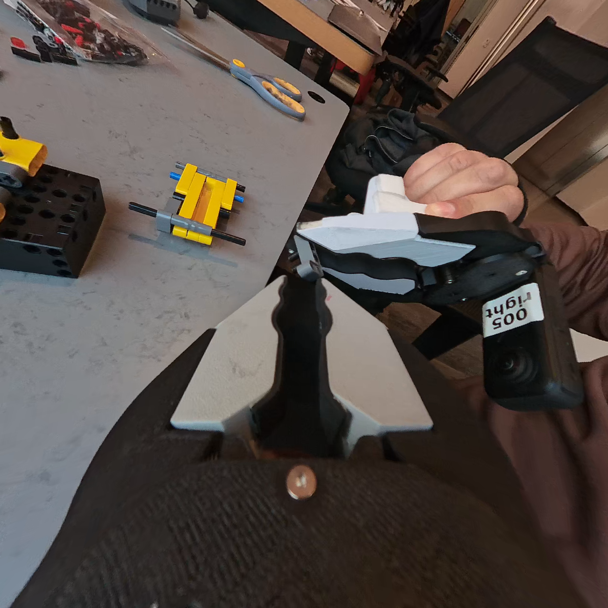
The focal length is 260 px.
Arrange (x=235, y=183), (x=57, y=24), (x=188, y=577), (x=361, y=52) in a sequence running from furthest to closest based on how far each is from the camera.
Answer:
(x=361, y=52)
(x=57, y=24)
(x=235, y=183)
(x=188, y=577)

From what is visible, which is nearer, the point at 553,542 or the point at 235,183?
the point at 553,542

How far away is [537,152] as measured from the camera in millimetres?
4481

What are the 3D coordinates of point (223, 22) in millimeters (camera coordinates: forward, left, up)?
(459, 145, 507)

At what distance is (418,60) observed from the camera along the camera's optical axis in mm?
2323

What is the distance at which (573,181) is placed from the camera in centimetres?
415.5

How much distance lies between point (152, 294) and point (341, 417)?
0.444 feet

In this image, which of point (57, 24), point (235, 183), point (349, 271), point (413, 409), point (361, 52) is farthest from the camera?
point (361, 52)

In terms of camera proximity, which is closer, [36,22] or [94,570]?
[94,570]

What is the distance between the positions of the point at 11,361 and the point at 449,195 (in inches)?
9.55

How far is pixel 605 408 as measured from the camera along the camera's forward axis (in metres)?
0.167

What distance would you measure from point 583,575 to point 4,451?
0.270m

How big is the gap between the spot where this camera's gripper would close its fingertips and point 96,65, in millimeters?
303

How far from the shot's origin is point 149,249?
0.167 meters

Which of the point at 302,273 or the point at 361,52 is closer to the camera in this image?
the point at 302,273

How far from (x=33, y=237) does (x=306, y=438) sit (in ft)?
0.553

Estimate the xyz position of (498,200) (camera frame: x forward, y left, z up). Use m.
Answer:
(0.150, -0.115, 0.061)

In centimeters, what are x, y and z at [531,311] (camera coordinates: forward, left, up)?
(16.3, -14.6, -0.5)

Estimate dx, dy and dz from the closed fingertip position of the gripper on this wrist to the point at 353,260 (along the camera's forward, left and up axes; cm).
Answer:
(1.5, -3.3, 1.4)

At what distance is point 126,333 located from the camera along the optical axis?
0.136 metres

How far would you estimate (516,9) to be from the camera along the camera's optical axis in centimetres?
418.0

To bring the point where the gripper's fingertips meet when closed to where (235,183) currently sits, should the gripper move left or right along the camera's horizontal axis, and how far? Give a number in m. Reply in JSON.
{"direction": "left", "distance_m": 0.057}

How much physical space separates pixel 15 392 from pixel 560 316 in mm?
289

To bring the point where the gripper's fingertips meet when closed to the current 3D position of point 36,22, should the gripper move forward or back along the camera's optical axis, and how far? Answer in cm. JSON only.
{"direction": "forward", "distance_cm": 7.5}

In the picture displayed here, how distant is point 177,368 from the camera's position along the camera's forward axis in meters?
0.079

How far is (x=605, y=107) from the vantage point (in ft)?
12.675

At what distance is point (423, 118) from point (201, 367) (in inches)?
35.57
